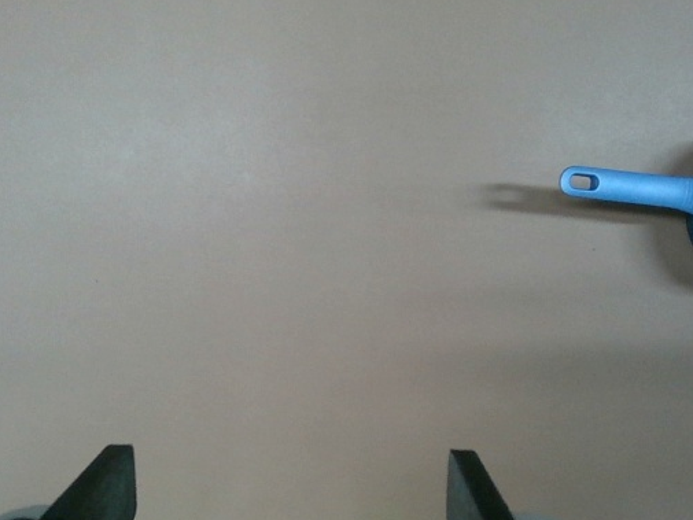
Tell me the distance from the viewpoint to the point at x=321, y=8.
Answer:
0.603 m
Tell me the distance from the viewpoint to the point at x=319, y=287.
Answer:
0.633 m
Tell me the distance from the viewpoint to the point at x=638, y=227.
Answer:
0.624 m
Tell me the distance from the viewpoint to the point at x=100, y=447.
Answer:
0.655 m
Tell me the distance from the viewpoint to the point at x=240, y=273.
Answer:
0.632 m
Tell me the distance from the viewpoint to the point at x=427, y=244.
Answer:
0.628 m
